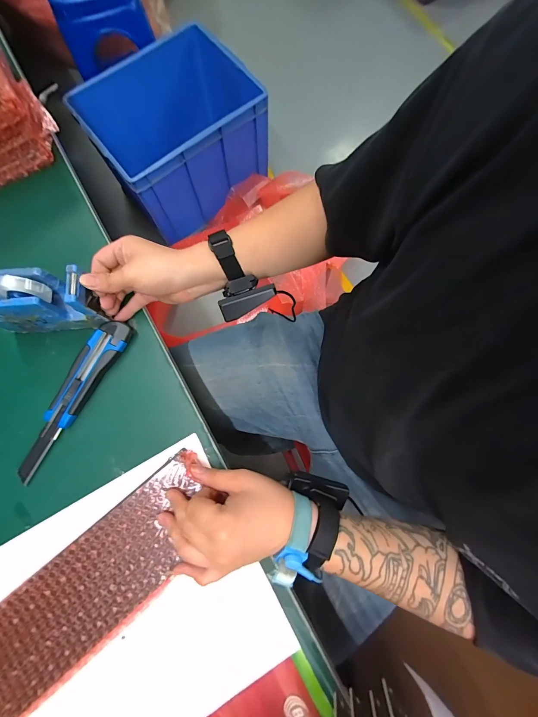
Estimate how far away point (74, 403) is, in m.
0.352
